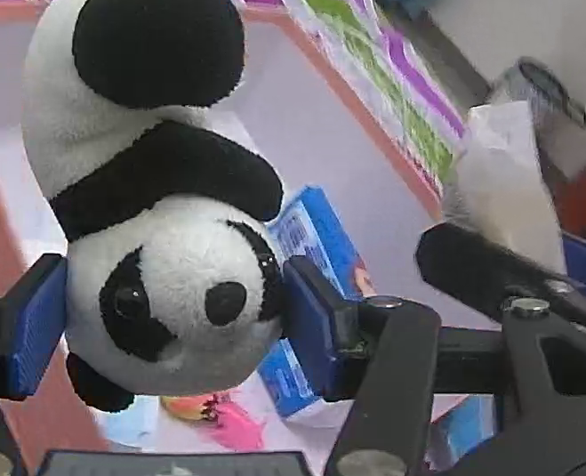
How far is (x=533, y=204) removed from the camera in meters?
0.188

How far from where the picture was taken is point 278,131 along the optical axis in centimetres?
57.8

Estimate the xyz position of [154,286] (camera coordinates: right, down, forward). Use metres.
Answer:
(-0.026, 0.010, 0.127)

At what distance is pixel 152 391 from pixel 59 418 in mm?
169

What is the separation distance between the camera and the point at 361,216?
0.529 m

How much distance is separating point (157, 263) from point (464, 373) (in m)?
0.062

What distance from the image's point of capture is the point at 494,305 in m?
0.179

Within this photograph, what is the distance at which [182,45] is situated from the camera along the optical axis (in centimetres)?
12.5

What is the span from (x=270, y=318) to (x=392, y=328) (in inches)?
1.47

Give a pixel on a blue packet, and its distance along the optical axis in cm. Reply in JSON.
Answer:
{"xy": [312, 233], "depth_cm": 45.0}

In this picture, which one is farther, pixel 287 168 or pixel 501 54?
pixel 501 54

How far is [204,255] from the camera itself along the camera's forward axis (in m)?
0.130

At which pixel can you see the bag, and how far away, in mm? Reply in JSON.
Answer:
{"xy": [503, 171], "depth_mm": 186}

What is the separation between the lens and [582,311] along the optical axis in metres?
0.150

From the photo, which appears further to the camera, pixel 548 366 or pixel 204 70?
pixel 204 70

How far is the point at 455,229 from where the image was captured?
18.9cm

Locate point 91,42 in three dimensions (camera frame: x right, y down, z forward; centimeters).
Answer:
(-4.0, -3.9, 12.6)

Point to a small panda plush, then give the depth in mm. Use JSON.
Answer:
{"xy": [152, 180], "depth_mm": 143}

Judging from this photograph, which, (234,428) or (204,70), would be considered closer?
(204,70)

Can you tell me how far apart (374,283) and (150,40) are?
42.6 cm
